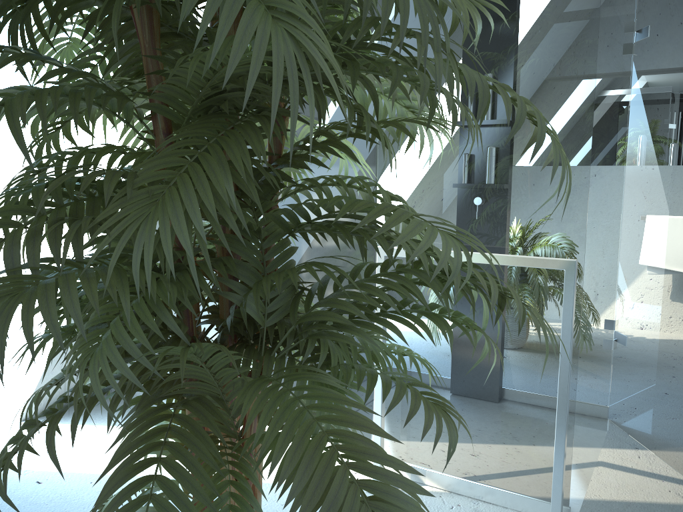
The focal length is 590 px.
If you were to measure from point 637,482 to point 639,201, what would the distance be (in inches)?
44.1

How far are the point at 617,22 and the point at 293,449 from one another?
2598 millimetres

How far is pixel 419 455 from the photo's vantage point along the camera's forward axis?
212 cm

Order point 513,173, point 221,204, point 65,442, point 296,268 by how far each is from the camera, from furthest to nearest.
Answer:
1. point 65,442
2. point 513,173
3. point 296,268
4. point 221,204

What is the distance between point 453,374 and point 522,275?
1.38ft

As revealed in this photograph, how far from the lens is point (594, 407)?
109 inches

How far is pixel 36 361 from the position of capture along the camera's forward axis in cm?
252

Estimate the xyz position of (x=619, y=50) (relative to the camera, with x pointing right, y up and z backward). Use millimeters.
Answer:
(1206, 891, -2562)

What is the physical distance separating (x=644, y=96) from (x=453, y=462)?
1679mm

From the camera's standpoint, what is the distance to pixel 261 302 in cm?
86

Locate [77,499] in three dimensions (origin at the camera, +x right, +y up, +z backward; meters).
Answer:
(-0.89, -0.82, -2.00)

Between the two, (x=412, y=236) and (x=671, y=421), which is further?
(x=671, y=421)

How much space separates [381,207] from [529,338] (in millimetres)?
1384

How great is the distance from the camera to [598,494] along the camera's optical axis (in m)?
2.07

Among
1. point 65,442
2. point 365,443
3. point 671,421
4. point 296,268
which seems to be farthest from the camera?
point 65,442

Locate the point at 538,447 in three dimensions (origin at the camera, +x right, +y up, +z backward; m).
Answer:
(0.63, -0.61, -1.90)

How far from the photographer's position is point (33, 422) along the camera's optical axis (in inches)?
34.7

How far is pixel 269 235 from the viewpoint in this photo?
95 cm

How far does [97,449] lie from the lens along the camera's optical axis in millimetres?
2372

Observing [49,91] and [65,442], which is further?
[65,442]

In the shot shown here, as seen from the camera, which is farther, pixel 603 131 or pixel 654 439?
pixel 603 131

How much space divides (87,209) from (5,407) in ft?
7.99

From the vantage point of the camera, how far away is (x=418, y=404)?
767mm
